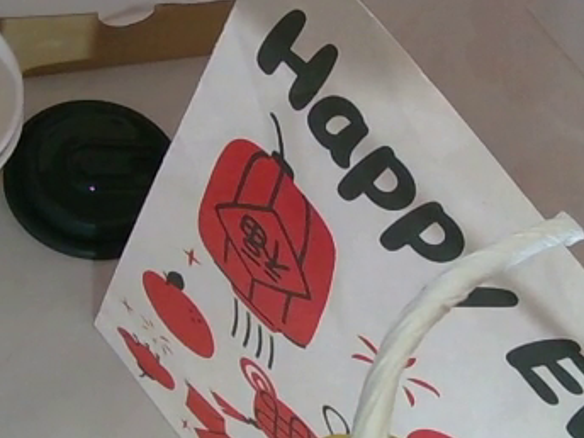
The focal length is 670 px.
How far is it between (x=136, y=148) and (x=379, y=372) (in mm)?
297

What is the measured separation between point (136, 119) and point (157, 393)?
14.3 cm

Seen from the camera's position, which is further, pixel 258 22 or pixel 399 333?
pixel 258 22

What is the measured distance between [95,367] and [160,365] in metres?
0.048

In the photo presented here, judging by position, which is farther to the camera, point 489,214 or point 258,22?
point 258,22

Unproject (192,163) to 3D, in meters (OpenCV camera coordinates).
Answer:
(-0.028, -0.016, 0.197)

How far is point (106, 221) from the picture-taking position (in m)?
0.337

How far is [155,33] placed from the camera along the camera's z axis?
1.221ft

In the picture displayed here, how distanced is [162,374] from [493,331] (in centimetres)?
19.7

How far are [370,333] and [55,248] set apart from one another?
0.705 feet

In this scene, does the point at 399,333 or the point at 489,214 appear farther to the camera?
the point at 489,214

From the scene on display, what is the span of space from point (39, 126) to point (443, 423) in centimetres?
26.6

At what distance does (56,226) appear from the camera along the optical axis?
0.333m

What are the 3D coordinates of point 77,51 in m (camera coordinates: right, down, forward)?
(-0.113, -0.088, 0.363)

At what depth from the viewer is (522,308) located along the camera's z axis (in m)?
0.128

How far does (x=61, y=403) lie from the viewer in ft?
1.033

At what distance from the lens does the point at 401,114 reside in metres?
0.136

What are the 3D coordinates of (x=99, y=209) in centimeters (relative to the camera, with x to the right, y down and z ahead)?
(-9.4, -0.5, 33.7)

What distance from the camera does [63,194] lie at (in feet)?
1.097

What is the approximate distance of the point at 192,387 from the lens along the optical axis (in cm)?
28.1

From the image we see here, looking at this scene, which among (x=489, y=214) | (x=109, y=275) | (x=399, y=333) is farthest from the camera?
(x=109, y=275)

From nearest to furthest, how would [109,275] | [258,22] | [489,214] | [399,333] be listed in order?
[399,333] → [489,214] → [258,22] → [109,275]

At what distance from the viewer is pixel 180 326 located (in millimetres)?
255
